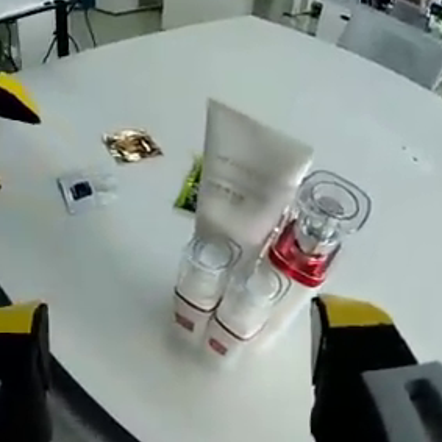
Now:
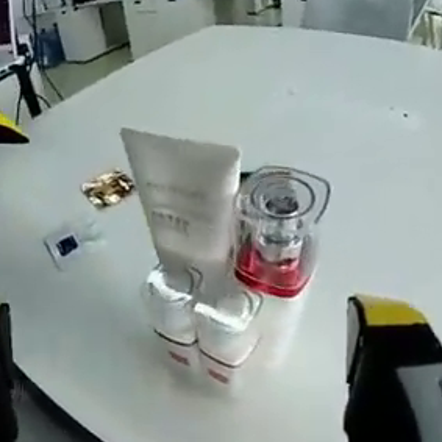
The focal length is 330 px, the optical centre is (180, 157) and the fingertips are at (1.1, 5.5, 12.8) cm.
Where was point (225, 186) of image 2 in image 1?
[290, 176]
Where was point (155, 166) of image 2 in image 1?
[231, 142]
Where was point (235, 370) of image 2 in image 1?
[241, 343]
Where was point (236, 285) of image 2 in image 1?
[268, 265]
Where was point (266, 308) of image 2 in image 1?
[291, 291]
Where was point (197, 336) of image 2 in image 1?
[218, 304]
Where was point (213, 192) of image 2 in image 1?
[277, 179]
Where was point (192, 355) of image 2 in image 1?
[202, 321]
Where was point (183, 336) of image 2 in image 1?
[203, 302]
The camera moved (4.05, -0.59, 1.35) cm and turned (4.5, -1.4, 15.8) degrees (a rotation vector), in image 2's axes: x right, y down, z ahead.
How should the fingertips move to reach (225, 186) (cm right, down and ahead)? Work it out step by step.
In image 1: (290, 176)
Lens distortion: small
Without the rotation = (290, 176) rotated by (-4.5, 1.4, -15.8) degrees = (304, 170)
Disparity in x = 304 − 225 = 79 px
Pixels from centre = 304 − 180 = 124 px
Depth = (focal length × move right − pixels from centre × move ahead) / disparity = (330 × 4.05 − 124 × 1.35) / 79 = (1336.5 − 167.4) / 79 = 1169.1 / 79 = 14.8 cm
Right of the camera = (x − centre x) × depth / focal length = (225 − 180) × 14.8 / 330 = 2.0 cm
Down from the camera = (y − centre y) × depth / focal length = (186 − 157) × 14.8 / 330 = 1.3 cm
Offset = (right, down, depth) − fingertips = (2.0, 1.3, 14.8) − (1.1, 5.5, 12.8) = (0.9, -4.2, 2.0) cm
Would the fingertips close on that exact spot? no
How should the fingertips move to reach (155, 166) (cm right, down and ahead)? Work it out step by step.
In image 1: (231, 142)
Lens distortion: small
Without the rotation = (231, 142) rotated by (-4.5, 1.4, -15.8) degrees = (237, 153)
Disparity in x = 237 − 155 = 82 px
Pixels from centre = 237 − 180 = 57 px
Depth = (focal length × move right − pixels from centre × move ahead) / disparity = (330 × 4.05 − 57 × 1.35) / 82 = (1336.5 − 76.95) / 82 = 1259.55 / 82 = 15.4 cm
Right of the camera = (x − centre x) × depth / focal length = (155 − 180) × 15.4 / 330 = -1.2 cm
Down from the camera = (y − centre y) × depth / focal length = (166 − 157) × 15.4 / 330 = 0.4 cm
Offset = (right, down, depth) − fingertips = (-1.2, 0.4, 15.4) − (1.1, 5.5, 12.8) = (-2.3, -5.1, 2.6) cm
Would the fingertips close on that exact spot? no
